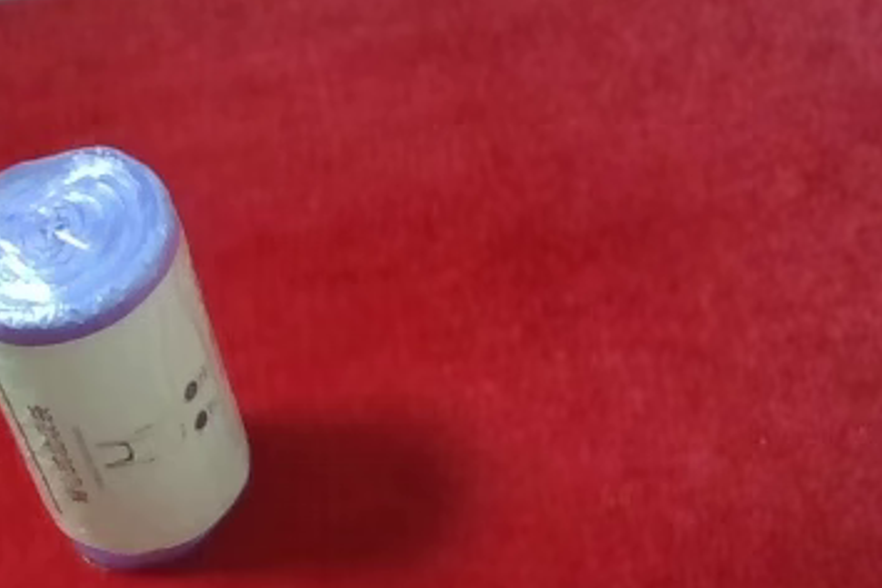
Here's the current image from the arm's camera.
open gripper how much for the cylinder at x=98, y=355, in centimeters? Around 6.1 centimeters, I'd say.
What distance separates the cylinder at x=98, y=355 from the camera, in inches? It's roughly 15.1 inches from the lens.
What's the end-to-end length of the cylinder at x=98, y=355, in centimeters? Probably 12.2 centimeters.
